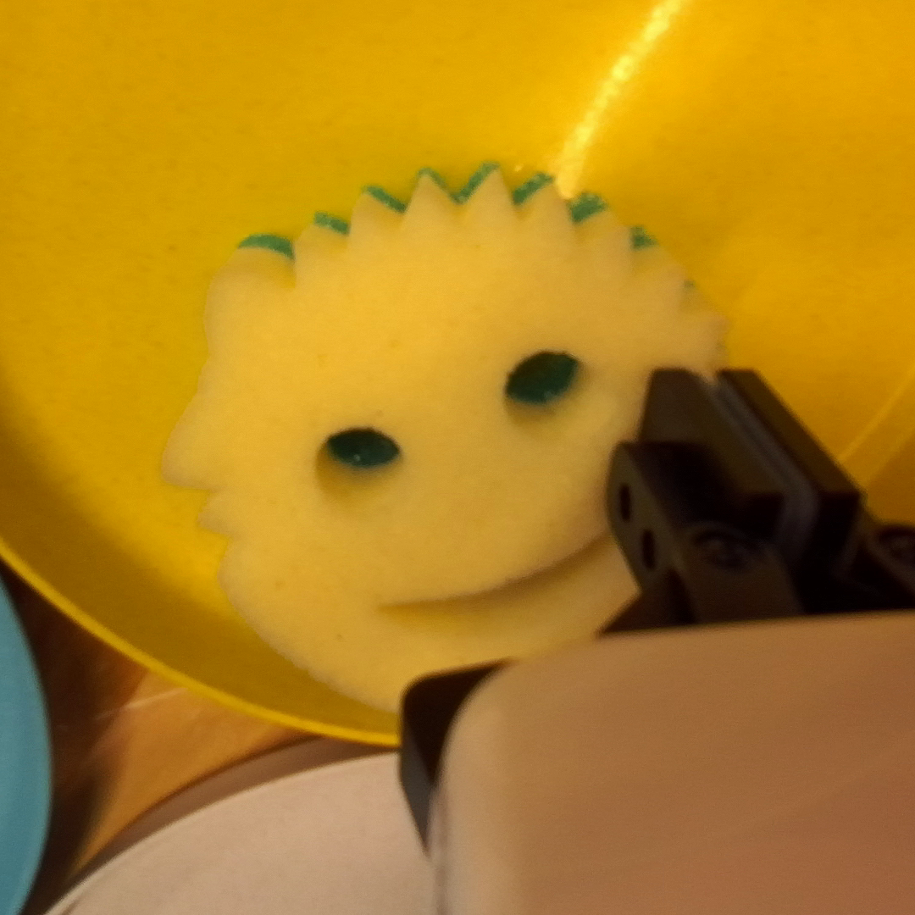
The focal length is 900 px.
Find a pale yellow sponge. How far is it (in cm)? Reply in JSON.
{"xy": [439, 344], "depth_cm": 15.1}
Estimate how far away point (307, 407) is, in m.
0.156
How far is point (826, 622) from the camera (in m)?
0.080
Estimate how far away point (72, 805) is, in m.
0.235
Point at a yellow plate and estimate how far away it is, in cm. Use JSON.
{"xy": [879, 157], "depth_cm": 18.7}
